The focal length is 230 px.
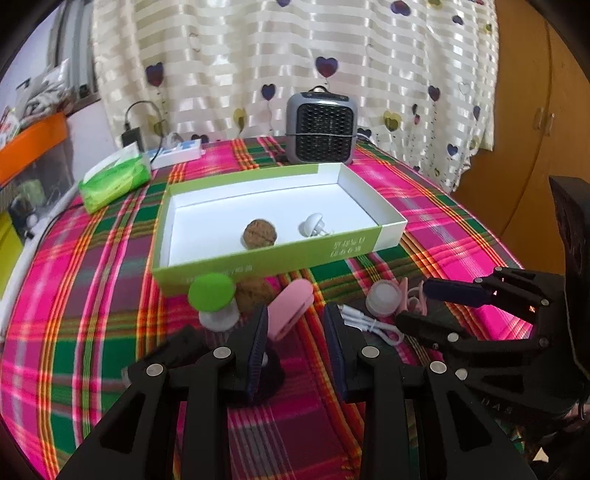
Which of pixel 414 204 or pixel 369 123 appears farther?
pixel 369 123

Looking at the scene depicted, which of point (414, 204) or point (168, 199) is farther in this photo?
point (414, 204)

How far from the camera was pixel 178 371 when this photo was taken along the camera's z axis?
6.7 cm

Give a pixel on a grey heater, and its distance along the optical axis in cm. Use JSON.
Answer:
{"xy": [321, 133], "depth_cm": 32.5}

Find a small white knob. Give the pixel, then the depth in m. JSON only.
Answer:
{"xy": [313, 225], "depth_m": 0.221}

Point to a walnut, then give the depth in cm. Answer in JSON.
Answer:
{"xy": [259, 233], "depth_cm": 20.3}

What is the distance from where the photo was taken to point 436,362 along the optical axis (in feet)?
0.210

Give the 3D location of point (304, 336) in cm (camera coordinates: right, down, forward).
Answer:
(0.7, 6.2, 15.7)

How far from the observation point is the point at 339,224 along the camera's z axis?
255 millimetres

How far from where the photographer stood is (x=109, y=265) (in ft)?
0.624

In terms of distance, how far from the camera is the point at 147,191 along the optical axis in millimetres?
303

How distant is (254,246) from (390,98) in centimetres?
67.4

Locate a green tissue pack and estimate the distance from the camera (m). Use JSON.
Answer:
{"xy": [114, 181], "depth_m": 0.275}

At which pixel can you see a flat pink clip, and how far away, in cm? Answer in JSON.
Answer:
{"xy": [291, 307], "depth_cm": 14.9}

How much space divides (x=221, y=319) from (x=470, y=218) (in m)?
0.399

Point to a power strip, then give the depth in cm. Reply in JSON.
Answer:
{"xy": [177, 157], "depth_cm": 38.1}

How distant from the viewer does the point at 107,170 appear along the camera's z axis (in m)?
0.270

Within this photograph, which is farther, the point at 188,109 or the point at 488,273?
the point at 188,109

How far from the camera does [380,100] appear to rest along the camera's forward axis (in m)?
0.542

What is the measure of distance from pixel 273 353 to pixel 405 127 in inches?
31.35

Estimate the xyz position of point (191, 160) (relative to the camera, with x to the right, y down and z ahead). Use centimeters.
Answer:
(-21.0, -18.1, 39.9)

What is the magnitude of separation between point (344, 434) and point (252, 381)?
0.088 m

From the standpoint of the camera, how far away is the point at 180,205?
0.861 ft
